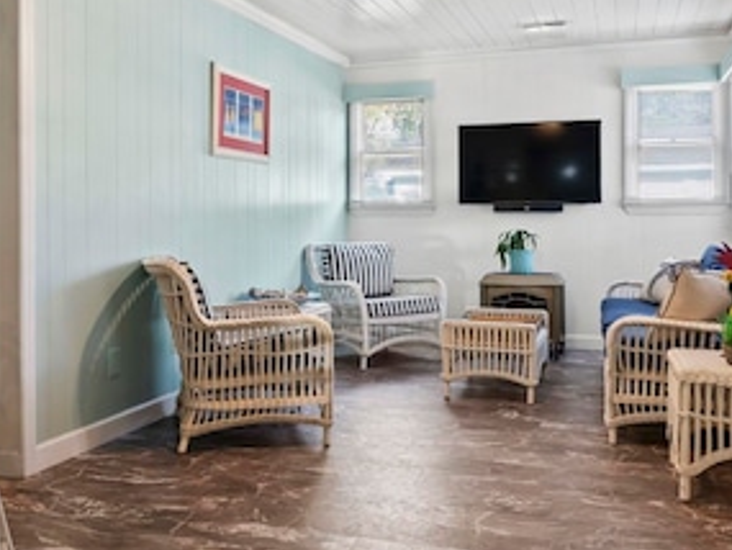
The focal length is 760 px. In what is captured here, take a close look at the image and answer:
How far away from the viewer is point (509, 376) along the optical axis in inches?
175

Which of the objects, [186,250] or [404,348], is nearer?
[186,250]

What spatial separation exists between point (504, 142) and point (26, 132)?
4.03m

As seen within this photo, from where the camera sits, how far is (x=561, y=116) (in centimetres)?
608

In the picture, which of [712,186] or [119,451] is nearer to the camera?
[119,451]

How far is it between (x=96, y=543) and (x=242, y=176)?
2.80m

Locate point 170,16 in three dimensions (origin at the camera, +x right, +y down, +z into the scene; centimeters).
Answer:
(-106, -141, 399)

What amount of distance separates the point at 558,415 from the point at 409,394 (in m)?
0.89

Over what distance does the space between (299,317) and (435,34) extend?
2.96m

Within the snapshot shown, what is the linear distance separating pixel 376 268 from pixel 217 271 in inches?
65.6

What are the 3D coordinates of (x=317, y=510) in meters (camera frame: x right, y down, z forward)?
(-0.18, 0.83, 2.80)

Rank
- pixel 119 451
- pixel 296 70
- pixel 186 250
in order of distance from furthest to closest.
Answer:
pixel 296 70 > pixel 186 250 > pixel 119 451

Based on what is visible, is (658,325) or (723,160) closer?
(658,325)

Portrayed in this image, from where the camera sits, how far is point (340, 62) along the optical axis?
20.8 feet

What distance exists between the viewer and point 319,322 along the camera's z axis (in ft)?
11.7

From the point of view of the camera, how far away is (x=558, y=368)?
532cm

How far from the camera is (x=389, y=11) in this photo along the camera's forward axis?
4913 mm

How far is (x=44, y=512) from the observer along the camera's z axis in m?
2.76

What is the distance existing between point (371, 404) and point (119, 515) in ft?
6.05

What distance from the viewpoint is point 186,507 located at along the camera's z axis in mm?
2829

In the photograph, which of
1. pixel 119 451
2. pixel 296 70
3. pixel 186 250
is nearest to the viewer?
pixel 119 451

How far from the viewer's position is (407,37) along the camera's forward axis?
5649mm

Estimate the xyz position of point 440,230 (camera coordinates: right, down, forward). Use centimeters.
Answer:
(62, -40, 642)
